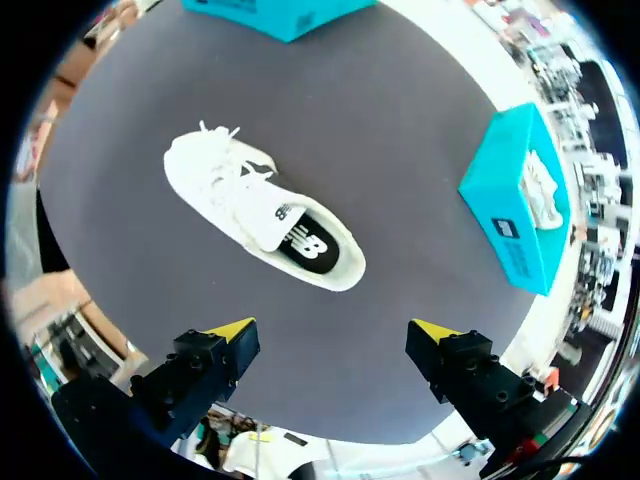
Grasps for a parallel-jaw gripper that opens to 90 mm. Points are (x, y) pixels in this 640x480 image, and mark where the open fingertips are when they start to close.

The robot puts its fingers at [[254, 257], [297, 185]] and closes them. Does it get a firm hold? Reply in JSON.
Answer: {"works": true}

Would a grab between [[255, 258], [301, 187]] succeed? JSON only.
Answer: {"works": true}

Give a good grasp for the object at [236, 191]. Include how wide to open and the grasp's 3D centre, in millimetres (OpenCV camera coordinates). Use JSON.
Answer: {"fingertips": [[240, 247], [281, 174]], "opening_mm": 90, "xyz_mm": [-78, -37, 211]}

